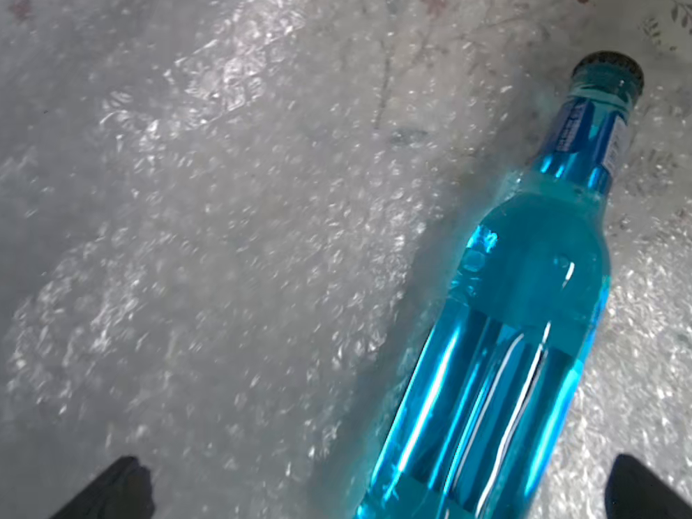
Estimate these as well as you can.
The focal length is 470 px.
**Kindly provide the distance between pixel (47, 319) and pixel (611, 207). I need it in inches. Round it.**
10

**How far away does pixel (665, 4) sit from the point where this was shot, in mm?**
218

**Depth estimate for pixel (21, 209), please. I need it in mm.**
228

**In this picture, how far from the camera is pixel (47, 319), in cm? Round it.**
22

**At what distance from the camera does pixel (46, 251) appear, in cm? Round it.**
22

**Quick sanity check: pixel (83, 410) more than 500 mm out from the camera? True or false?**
false

